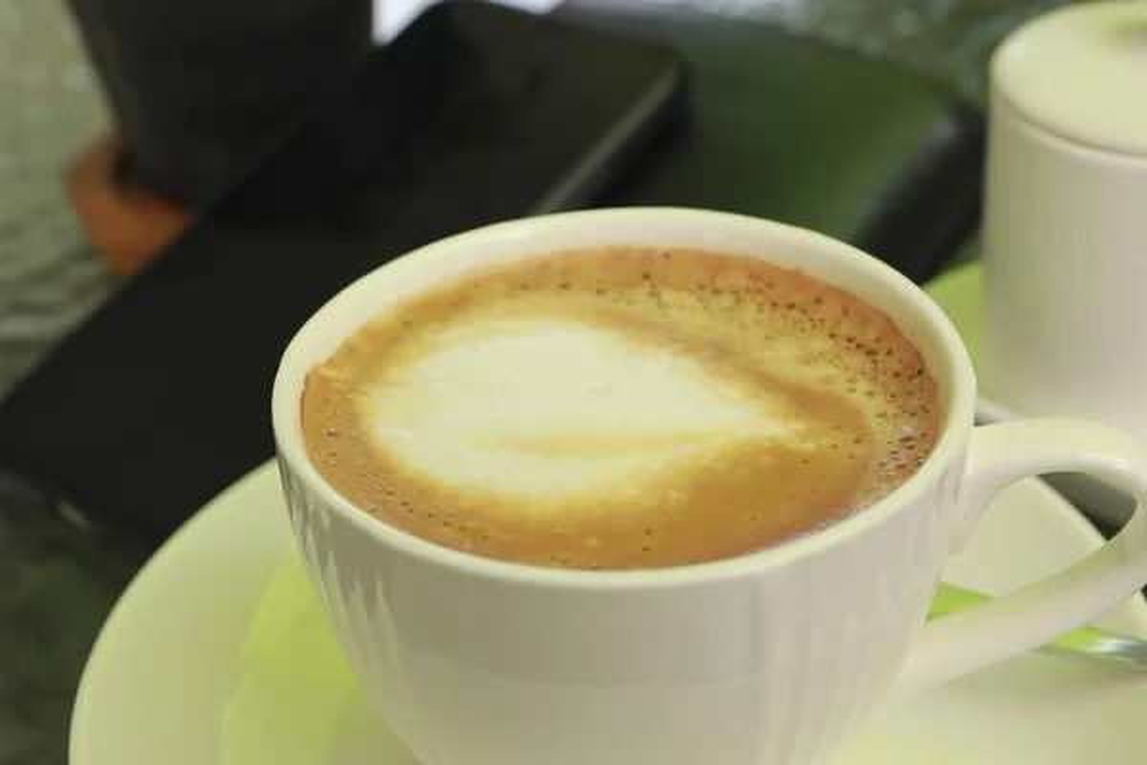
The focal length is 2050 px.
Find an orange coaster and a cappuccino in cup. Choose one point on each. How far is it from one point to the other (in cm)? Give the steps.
Orange coaster: at (119, 209), depth: about 43.0 cm
Cappuccino in cup: at (618, 408), depth: about 26.7 cm
Difference across the image: about 10.8 cm
Depth difference = 43.0 - 26.7 = 16.3 cm
Distance = sqrt(difference across the image^2 + depth difference^2) = sqrt(10.8^2 + 16.3^2) = 19.6 cm
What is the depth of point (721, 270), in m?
0.289
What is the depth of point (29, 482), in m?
0.336
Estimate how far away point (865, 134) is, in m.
0.392
